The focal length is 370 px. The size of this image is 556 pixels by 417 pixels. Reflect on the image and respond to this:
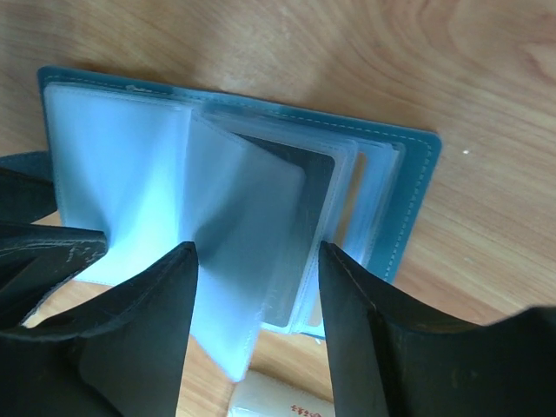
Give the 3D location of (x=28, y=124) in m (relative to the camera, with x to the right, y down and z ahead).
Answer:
(-0.118, -0.040, 0.168)

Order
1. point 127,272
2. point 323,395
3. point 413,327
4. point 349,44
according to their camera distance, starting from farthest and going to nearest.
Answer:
point 323,395, point 127,272, point 349,44, point 413,327

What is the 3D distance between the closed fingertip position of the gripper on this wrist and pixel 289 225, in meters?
0.022

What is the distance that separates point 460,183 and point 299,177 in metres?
0.059

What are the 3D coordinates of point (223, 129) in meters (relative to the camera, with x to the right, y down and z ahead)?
(-0.020, -0.029, 0.135)

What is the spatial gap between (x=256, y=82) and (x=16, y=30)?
107mm

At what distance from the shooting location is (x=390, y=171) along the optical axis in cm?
13.7

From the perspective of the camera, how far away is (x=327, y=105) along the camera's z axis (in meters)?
0.137

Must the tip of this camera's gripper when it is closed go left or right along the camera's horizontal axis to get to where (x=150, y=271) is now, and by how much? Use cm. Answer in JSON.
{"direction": "left", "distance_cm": 2.3}

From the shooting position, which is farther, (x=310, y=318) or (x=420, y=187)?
(x=310, y=318)

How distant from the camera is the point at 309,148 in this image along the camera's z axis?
0.435 ft

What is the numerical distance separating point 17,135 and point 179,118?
3.69 inches

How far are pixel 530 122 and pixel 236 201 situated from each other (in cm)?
10.4

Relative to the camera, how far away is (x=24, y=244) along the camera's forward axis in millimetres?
123

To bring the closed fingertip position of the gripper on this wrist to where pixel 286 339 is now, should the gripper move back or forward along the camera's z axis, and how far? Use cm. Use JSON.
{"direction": "forward", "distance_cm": 4.3}

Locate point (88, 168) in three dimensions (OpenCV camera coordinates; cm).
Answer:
(-8.0, -1.7, 15.1)

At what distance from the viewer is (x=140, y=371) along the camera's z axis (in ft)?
0.263

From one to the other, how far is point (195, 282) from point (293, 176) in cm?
5.9

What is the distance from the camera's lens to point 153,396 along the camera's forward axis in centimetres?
8.9

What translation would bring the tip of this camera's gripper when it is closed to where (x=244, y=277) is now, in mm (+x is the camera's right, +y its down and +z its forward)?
(1, 11, 5)

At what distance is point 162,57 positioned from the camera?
142 mm

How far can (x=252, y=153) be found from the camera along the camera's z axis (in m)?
0.135

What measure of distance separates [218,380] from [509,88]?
20.1cm

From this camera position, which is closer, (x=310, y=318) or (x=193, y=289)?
(x=193, y=289)

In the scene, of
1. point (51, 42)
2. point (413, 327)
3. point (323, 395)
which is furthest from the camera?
point (323, 395)

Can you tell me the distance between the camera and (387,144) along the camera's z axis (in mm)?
135
